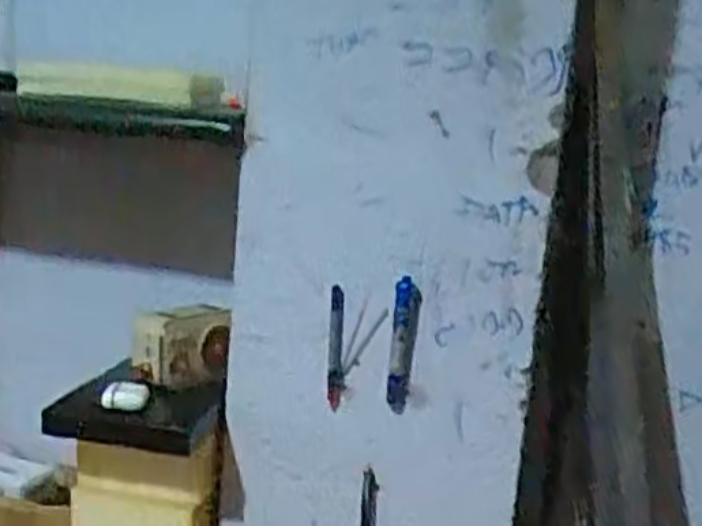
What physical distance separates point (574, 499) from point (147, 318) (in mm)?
565

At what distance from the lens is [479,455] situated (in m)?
1.03

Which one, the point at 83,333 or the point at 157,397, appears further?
the point at 83,333

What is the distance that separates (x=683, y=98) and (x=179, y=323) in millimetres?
711

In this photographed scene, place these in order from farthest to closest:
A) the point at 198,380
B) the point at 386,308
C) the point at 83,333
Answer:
the point at 83,333 → the point at 198,380 → the point at 386,308

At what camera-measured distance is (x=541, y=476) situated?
1.11m

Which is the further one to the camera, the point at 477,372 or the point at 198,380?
the point at 198,380

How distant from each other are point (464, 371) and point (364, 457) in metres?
0.15

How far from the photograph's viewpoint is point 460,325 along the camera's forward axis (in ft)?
3.32

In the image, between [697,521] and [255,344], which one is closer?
[255,344]

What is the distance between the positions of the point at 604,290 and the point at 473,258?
0.907 ft

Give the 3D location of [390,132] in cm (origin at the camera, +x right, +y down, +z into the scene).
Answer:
(4.3, -14.2, 101.1)

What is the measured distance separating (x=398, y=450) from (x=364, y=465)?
0.141ft

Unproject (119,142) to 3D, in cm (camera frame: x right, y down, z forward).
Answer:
(-29.3, -15.2, 115.6)

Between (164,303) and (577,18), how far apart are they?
2.131 feet

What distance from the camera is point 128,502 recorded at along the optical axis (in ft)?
3.31

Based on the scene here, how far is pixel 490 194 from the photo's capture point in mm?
1034

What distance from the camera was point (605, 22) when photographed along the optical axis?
1.29m

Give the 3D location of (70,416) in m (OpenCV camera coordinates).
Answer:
(-0.292, 0.159, 0.949)

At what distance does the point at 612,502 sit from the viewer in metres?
1.17

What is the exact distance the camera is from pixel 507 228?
1028mm

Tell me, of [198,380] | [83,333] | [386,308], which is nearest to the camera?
[386,308]

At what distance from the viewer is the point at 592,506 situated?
1.16 meters
